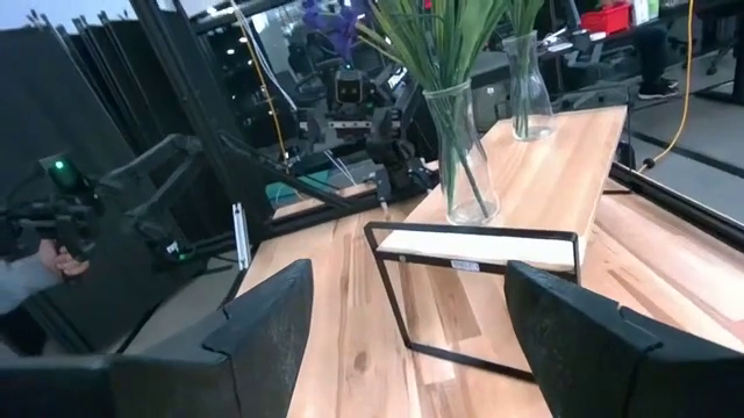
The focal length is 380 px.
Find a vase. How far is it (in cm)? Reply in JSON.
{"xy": [471, 199], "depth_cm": 39.3}
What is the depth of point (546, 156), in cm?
49.3
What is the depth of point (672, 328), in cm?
6.4
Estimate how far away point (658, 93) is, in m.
2.900
